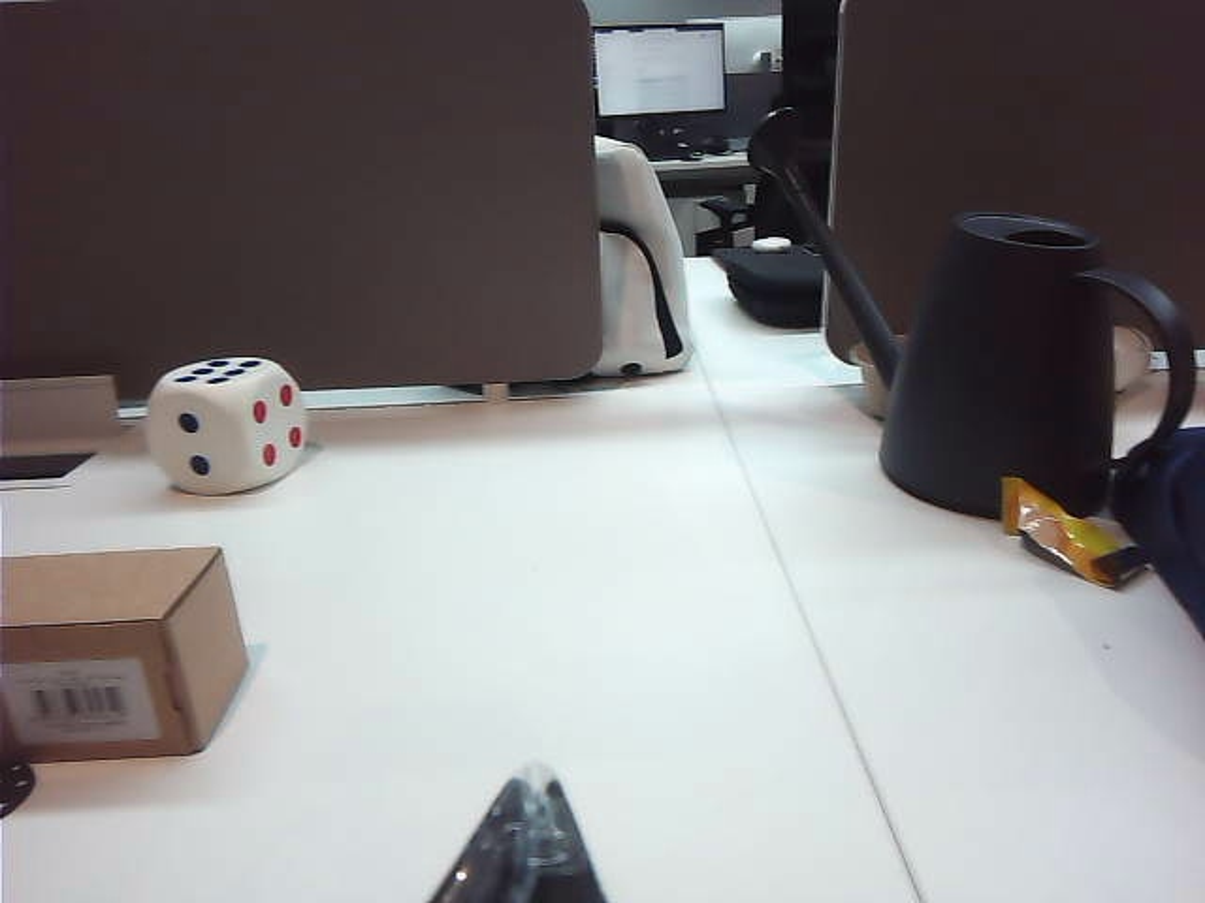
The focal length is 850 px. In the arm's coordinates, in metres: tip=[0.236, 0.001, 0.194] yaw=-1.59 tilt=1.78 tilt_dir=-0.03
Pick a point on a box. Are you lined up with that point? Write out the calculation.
Box: at (123, 653)
Spot straight below the gripper: below the image
Gap right in the image ≈ -0.201 m
Gap up in the image ≈ 0.219 m
Image right, in the arm's axes = (cos(yaw), sin(yaw)) = (cos(-1.59), sin(-1.59)) = (-0.019, -1.000)
Image up, in the arm's axes = (-sin(yaw), cos(yaw)) = (1.000, -0.019)
Move = gap right × image right + gap up × image up = -0.201 × (-0.019, -1.000) + 0.219 × (1.000, -0.019) = (0.223, 0.197) m
Goal = tip + move = (0.236, 0.001) + (0.223, 0.197) = (0.459, 0.198) m
Length of the move = √(0.223² + 0.197²) = 0.298 m
Lined up (within 0.02 m)? 0.298 ≥ 0.02, so no
